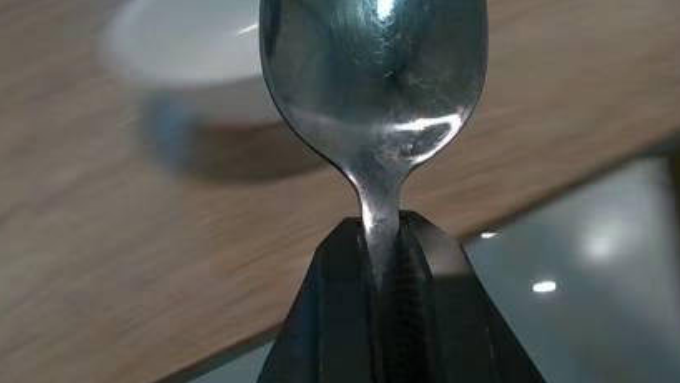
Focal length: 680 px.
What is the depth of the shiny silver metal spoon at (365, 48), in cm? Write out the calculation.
True size: about 4.1 cm
Edge pixels: (261, 48), (486, 48)
Size in pixels = 486 - 261 = 225 px
Distance from the camera = focal length * true size / size in pixels = 680 * 4.1 / 225 = 12.4 cm
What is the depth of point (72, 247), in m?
0.287
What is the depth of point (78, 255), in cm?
28.2
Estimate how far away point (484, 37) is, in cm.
12.3
